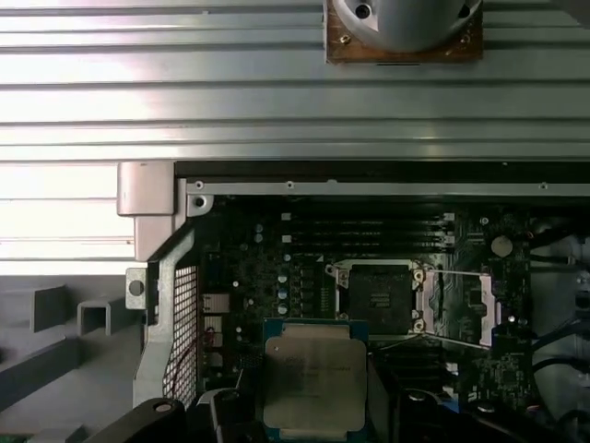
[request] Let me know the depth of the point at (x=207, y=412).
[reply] 0.106 m
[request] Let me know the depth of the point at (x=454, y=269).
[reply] 0.342 m
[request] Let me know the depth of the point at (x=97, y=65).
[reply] 0.379 m
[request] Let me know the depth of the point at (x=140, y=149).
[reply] 0.375 m
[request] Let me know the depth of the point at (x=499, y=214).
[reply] 0.343 m
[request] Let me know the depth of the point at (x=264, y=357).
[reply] 0.152 m
